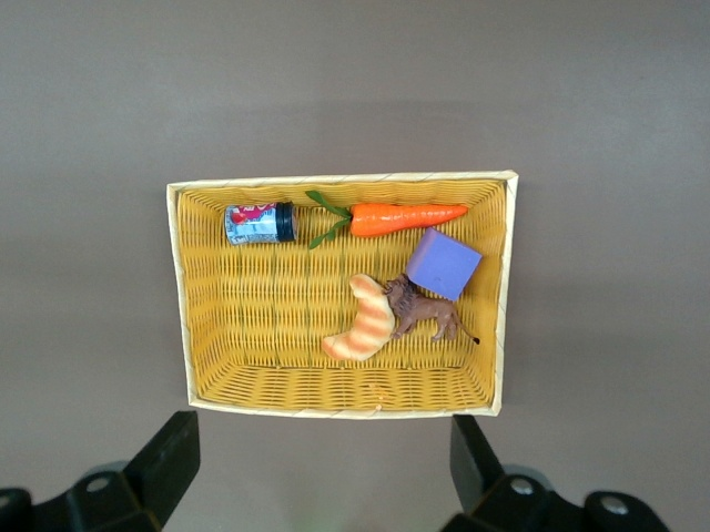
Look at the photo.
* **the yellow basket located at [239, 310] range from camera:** 57.1 centimetres
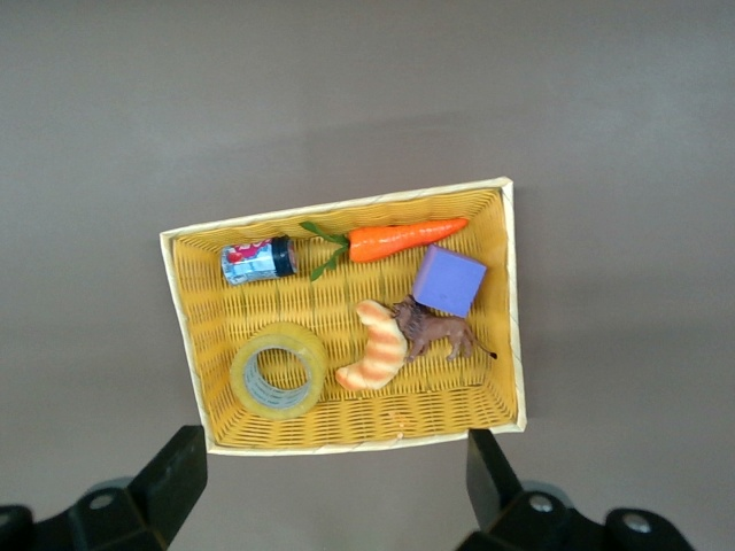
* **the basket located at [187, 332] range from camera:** 51.7 centimetres
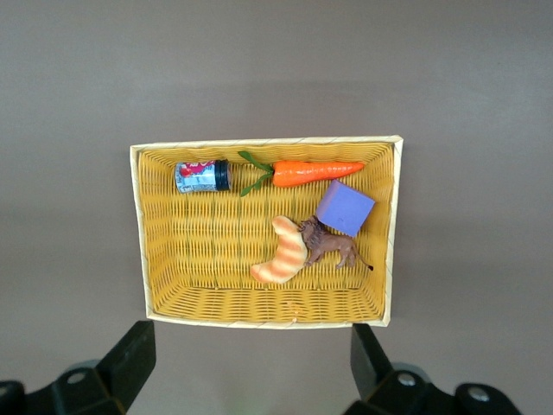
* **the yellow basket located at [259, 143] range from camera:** 47.0 centimetres
